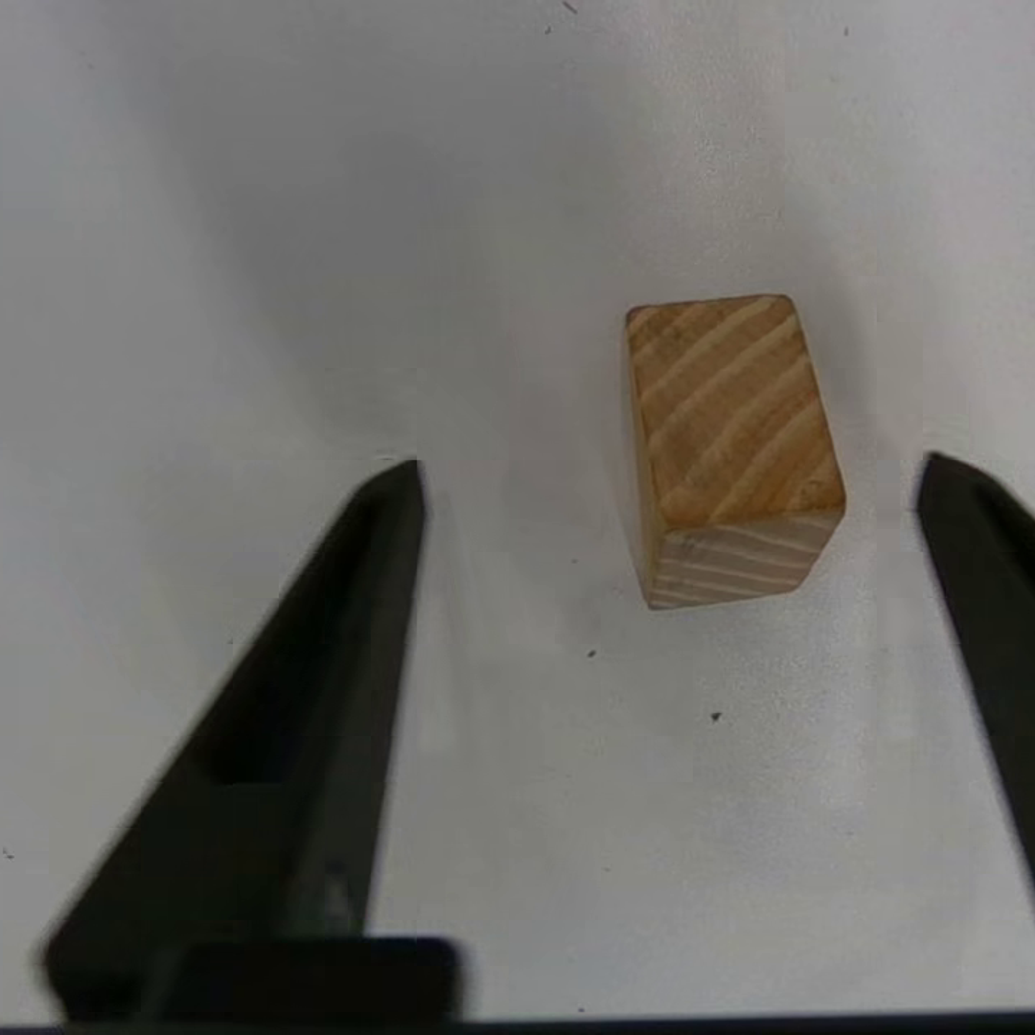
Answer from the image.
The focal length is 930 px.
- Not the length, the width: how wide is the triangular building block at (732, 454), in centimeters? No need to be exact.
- 3 centimeters
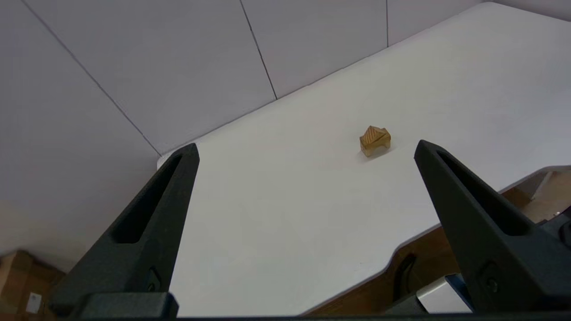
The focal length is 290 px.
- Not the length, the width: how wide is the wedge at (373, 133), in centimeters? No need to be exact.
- 7 centimeters
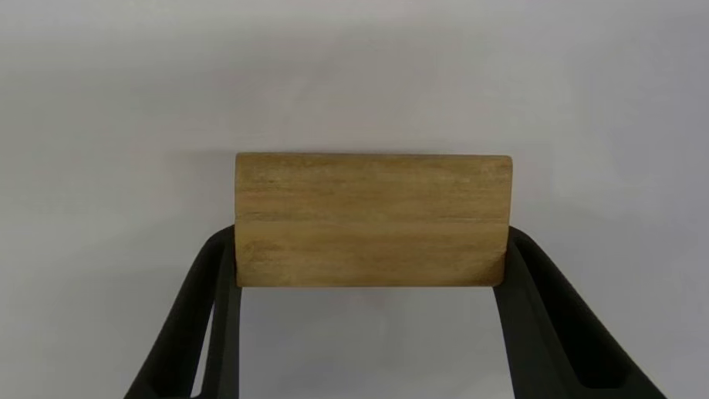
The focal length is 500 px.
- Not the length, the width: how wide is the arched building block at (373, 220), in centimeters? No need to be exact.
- 3 centimeters
